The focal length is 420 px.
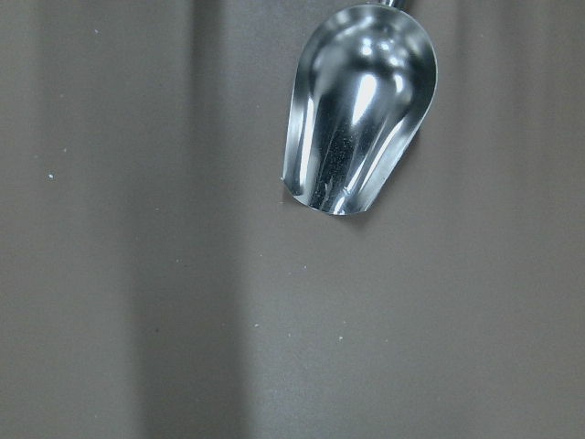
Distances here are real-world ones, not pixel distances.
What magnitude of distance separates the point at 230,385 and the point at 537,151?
305 millimetres

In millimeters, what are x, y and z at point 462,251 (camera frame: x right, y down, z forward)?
(134, 27, 333)

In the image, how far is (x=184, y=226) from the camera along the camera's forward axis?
0.331 meters

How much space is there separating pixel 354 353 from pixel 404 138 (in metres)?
0.171

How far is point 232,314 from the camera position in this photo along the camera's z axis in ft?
1.093

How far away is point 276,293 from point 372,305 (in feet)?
0.251

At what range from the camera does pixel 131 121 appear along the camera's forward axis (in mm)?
328

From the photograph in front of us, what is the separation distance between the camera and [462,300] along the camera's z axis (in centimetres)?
33.4

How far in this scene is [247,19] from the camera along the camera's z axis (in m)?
0.326

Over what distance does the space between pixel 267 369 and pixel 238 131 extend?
0.622ft

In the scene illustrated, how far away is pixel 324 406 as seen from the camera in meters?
0.336

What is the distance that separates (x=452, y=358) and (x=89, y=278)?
0.295 meters

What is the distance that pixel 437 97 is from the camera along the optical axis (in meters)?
0.329

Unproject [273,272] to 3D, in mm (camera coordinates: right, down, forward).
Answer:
(-15, 43, 333)

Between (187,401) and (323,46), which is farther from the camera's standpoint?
(187,401)

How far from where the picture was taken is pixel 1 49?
1.069 ft

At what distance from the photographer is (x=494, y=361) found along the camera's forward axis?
336mm

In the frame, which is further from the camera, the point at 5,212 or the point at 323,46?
the point at 5,212

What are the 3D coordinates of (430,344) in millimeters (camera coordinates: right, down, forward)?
(109, 100, 335)

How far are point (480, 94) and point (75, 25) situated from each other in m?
0.319
